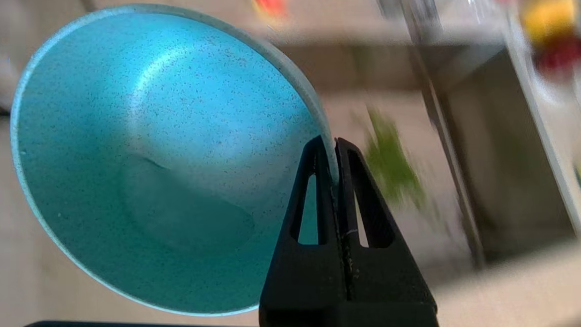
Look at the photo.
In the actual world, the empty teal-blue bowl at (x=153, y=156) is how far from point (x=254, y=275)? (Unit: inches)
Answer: It comes to 3.0 in.
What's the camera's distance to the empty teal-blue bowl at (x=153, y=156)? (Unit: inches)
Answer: The empty teal-blue bowl at (x=153, y=156) sits about 6.3 in away.
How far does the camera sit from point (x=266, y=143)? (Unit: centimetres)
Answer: Somewhere near 15.7 cm.
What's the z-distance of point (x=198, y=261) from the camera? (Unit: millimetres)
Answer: Looks like 158 mm.
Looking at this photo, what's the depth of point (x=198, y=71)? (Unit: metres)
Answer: 0.143 m, roughly.
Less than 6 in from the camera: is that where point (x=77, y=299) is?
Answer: no
